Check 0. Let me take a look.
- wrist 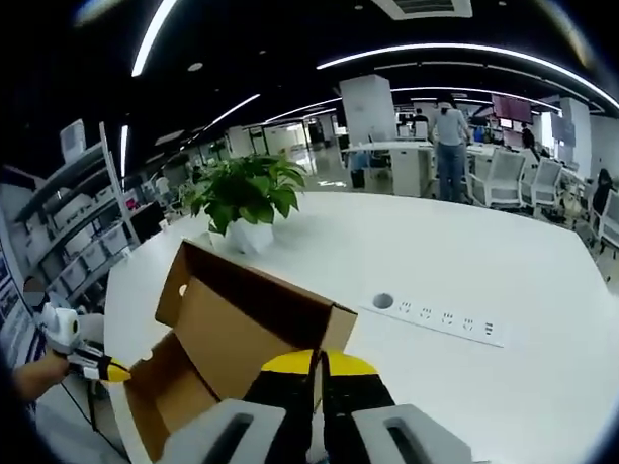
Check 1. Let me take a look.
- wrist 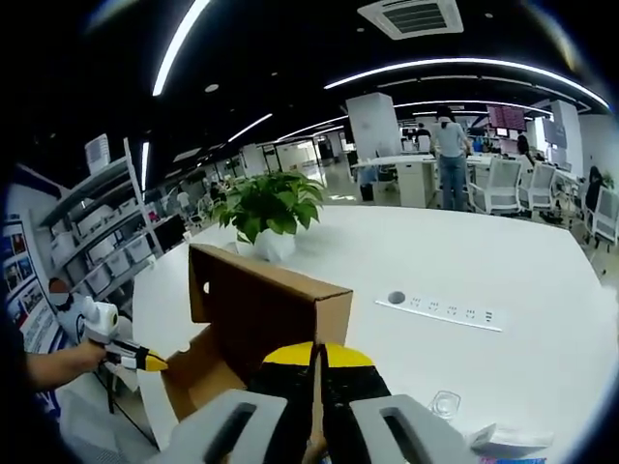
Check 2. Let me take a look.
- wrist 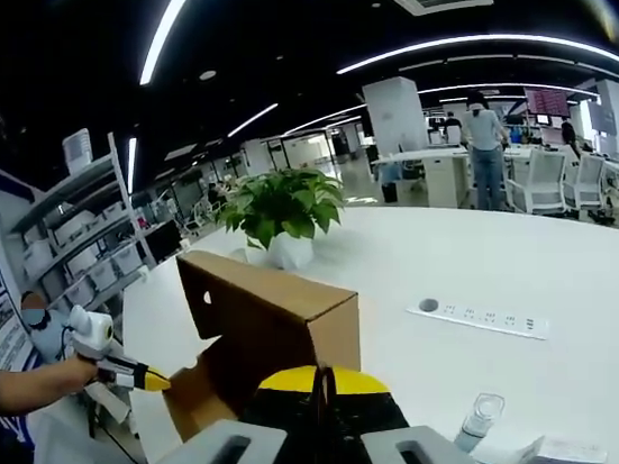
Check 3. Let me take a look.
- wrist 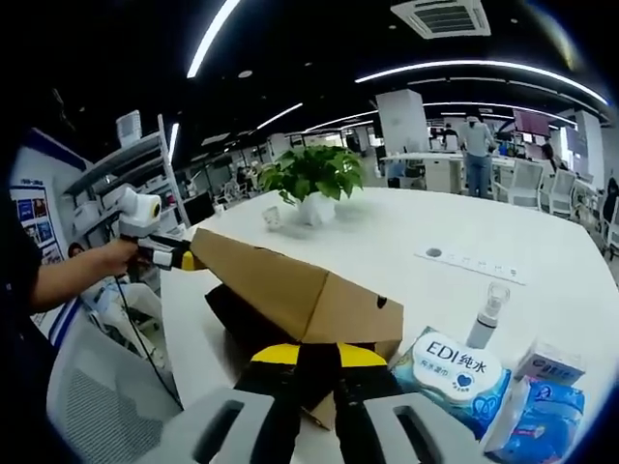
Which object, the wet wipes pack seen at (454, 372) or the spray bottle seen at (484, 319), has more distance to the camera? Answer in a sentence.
Looking at the wet wipes pack seen at (454, 372) and the spray bottle seen at (484, 319), the one further back is the spray bottle.
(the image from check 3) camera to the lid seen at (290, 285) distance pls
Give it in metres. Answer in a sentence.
Looking through the camera, the lid seen at (290, 285) is about 0.105 meters away.
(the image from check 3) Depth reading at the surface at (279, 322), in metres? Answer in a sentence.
From where the picture was taken, the surface at (279, 322) is about 0.100 meters away.
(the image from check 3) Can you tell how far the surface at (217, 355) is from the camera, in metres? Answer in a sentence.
The surface at (217, 355) lies at roughly 0.299 meters from the camera.
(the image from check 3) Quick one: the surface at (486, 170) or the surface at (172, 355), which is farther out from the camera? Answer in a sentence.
In terms of distance to the camera, between the surface at (172, 355) and the surface at (486, 170) the larger belongs to the surface at (486, 170).
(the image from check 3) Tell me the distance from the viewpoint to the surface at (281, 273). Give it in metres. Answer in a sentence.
The z-distance from the camera to the surface at (281, 273) is 0.112 meters.
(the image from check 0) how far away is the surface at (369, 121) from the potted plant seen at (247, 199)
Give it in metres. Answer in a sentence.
From the potted plant seen at (247, 199) to the surface at (369, 121) it is 5.086 meters.
